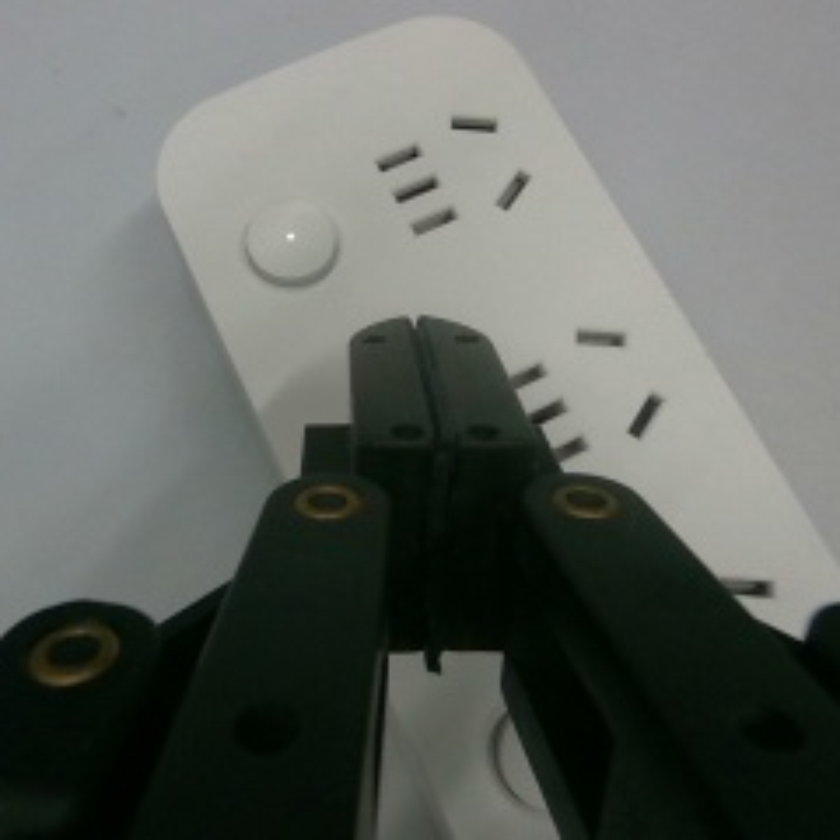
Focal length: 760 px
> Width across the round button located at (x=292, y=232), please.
1.4 cm
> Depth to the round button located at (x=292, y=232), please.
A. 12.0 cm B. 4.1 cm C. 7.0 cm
A
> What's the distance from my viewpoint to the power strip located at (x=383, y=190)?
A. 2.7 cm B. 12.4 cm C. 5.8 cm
B
